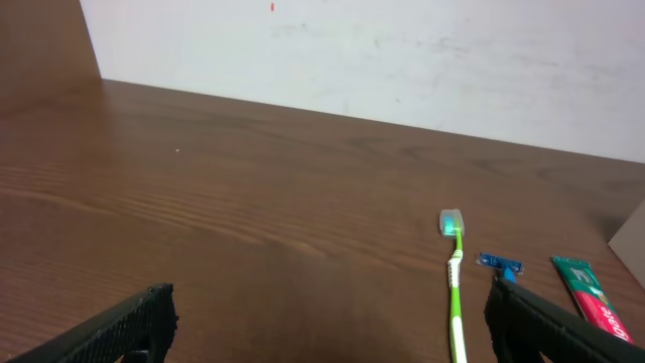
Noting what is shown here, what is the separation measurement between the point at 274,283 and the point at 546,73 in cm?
53.1

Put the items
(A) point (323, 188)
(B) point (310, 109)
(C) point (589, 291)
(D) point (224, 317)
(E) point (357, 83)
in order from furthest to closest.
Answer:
(B) point (310, 109)
(E) point (357, 83)
(A) point (323, 188)
(C) point (589, 291)
(D) point (224, 317)

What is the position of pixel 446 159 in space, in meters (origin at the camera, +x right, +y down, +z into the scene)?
(0.190, -0.035, 0.509)

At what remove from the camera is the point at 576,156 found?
0.565 m

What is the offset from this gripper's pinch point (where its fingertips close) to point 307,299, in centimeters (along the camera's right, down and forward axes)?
(-1.4, 6.6, 18.2)

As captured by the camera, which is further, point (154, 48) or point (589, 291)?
point (154, 48)

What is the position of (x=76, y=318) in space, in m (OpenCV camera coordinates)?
(-0.188, 0.102, 0.244)

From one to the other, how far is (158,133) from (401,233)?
387mm

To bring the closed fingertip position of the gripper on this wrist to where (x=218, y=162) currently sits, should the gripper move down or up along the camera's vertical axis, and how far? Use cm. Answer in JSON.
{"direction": "up", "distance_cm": 6.0}

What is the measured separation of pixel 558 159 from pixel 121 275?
2.103 feet

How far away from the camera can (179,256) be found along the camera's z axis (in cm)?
30.3

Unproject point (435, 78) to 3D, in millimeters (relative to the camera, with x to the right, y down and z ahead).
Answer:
(187, -176, 551)

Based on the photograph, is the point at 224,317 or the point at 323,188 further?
the point at 323,188

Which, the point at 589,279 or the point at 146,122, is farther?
the point at 146,122

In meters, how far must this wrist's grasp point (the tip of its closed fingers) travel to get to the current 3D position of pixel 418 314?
0.211

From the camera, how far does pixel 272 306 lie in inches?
10.60

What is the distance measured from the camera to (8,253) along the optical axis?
0.943 feet

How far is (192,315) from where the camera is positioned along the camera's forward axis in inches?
10.04

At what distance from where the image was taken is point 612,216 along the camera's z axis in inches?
16.63

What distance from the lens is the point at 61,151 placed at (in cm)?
43.0

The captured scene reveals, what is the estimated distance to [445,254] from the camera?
0.337 meters

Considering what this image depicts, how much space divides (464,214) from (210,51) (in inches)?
20.06

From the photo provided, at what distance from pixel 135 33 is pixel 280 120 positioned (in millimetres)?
323

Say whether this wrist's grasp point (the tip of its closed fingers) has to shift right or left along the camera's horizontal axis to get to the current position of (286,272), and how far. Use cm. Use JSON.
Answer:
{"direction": "left", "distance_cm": 3.4}

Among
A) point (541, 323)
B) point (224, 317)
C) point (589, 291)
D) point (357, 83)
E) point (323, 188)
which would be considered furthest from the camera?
point (357, 83)

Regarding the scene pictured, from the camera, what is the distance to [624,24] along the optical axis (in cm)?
46.8

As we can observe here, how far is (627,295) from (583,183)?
230 millimetres
